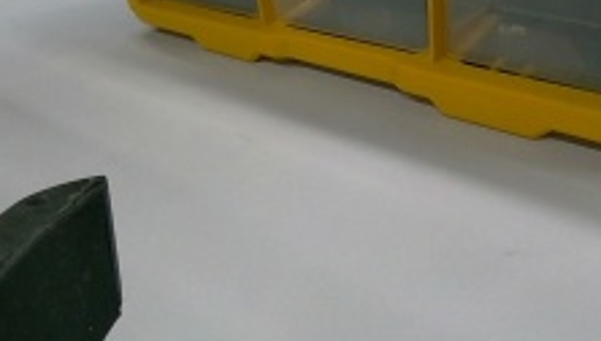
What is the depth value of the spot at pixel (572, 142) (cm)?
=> 26.5 centimetres
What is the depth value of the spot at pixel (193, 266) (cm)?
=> 24.3 centimetres
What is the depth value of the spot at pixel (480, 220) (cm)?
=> 23.5 centimetres
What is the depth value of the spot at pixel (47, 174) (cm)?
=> 32.0 centimetres
